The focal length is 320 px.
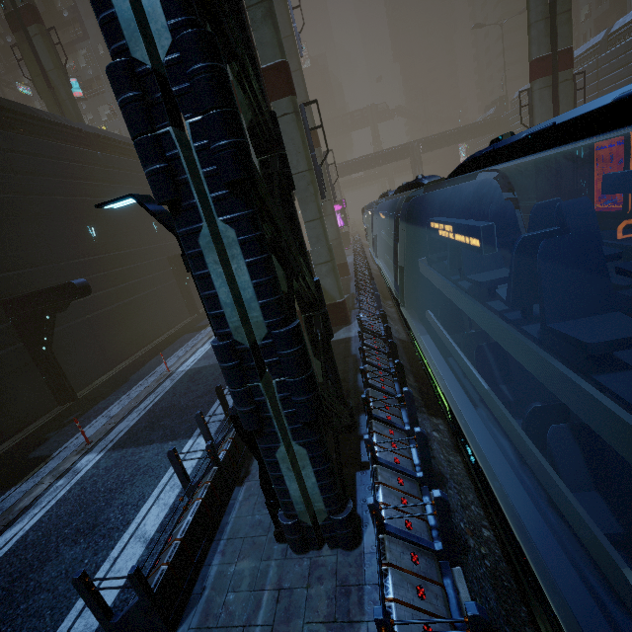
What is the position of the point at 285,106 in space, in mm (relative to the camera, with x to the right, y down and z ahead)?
(-1101, -7668, 11547)

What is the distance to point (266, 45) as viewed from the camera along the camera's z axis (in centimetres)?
1102

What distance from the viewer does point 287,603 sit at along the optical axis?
14.3 feet

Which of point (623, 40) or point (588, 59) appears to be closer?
point (623, 40)

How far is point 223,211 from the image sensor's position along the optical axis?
3.41 metres

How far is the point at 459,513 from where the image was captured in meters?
5.43

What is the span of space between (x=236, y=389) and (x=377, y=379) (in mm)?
4842

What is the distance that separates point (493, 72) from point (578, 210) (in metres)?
98.7

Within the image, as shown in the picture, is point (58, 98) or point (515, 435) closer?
point (515, 435)

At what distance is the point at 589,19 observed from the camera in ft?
152

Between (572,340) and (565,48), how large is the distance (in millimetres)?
25642

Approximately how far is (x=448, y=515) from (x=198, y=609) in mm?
3849

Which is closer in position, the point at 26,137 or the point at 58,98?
the point at 26,137

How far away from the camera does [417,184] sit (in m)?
8.78

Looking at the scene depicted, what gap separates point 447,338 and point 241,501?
5.05m

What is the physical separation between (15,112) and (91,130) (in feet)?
16.4

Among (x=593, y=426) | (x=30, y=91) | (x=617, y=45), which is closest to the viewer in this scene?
(x=593, y=426)

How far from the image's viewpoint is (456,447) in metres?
7.25

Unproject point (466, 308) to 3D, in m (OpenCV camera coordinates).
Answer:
(1.80, -0.09, 3.79)

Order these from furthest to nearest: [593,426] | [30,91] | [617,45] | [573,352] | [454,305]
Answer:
1. [30,91]
2. [617,45]
3. [454,305]
4. [573,352]
5. [593,426]

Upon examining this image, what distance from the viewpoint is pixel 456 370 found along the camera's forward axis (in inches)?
244

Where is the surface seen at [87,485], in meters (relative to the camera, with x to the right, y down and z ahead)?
(-5.82, 4.31, 8.05)

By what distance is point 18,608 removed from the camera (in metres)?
5.34
